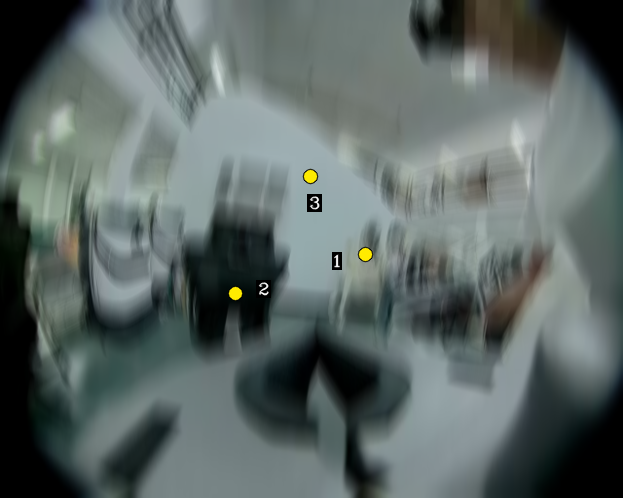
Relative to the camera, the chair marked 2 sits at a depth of 70 cm.
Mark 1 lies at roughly 248 cm from the camera.
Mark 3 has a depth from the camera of 210 cm.
